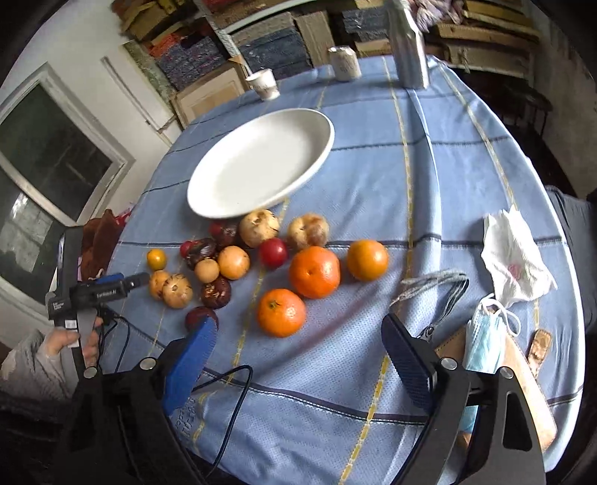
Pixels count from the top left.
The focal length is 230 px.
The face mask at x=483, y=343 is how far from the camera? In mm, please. 114 millimeters.
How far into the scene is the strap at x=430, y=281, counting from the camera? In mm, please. 171 millimeters.
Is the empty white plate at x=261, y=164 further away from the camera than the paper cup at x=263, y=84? No.
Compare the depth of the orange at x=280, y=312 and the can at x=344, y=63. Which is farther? The can.
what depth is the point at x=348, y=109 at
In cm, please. 36.5 centimeters.
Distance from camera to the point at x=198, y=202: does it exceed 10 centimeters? Yes.
